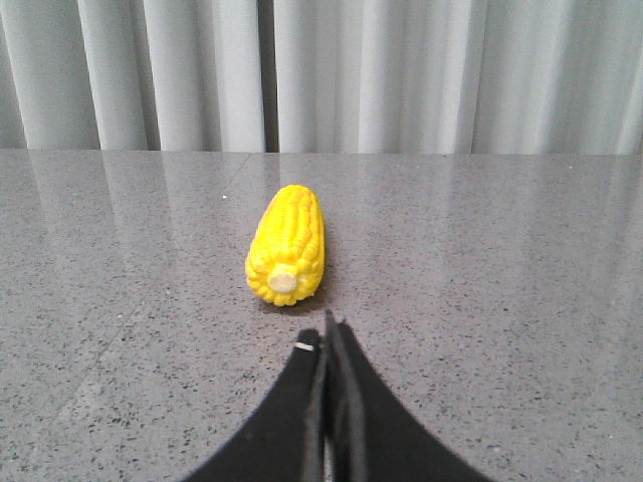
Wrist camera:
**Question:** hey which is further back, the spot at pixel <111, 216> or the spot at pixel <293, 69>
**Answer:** spot at pixel <293, 69>

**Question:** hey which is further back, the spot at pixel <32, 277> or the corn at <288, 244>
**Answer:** spot at pixel <32, 277>

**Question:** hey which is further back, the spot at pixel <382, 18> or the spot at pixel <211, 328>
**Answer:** spot at pixel <382, 18>

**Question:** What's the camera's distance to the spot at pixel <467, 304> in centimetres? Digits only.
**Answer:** 32.1

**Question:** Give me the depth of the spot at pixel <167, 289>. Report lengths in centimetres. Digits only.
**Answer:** 34.1

